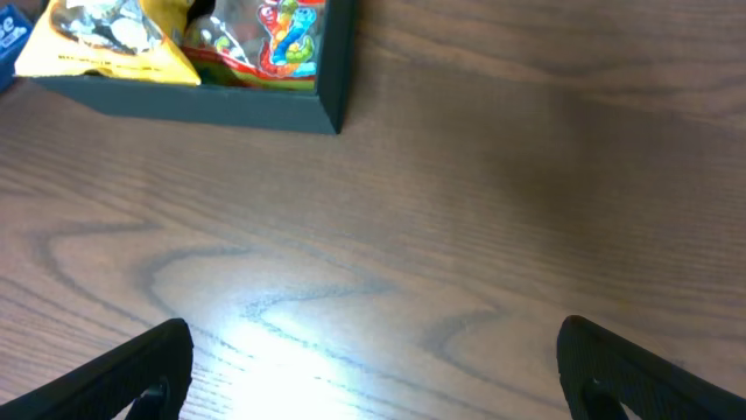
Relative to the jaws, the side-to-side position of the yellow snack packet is 17 centimetres to the left.
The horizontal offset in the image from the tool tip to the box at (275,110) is 7 centimetres to the left.
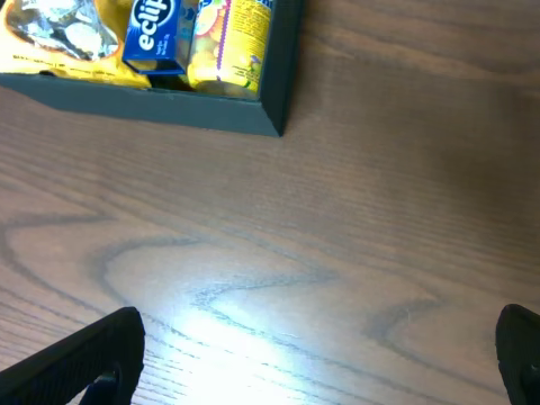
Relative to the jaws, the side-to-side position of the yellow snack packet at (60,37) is 17 centimetres to the left.
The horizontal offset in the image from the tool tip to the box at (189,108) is 9 centimetres to the left.
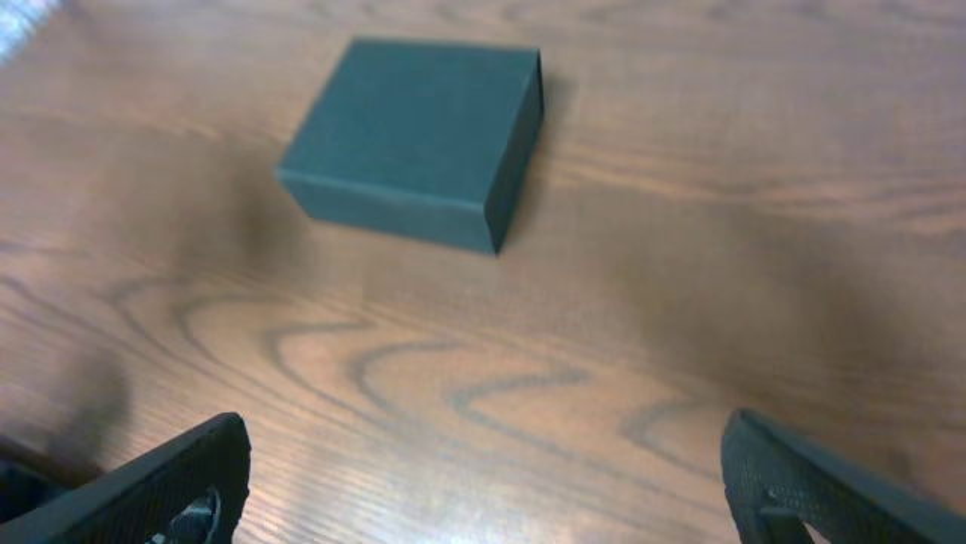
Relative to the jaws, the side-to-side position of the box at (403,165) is 7 centimetres to the left.
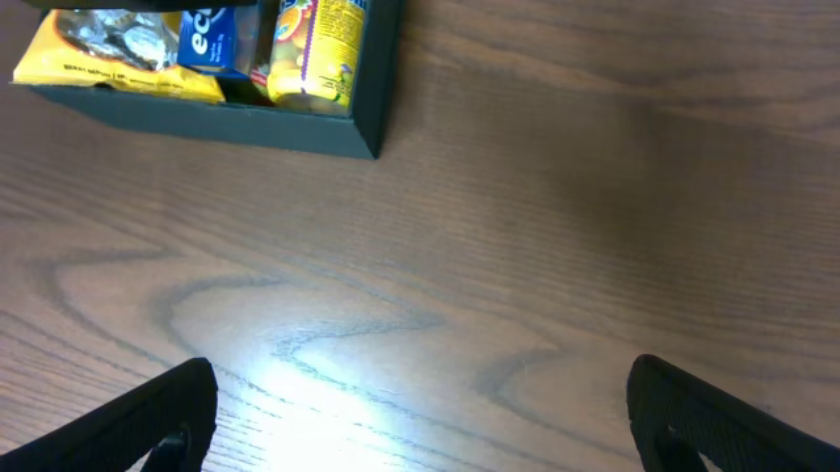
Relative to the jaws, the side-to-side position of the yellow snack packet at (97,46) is 18 centimetres to the left.
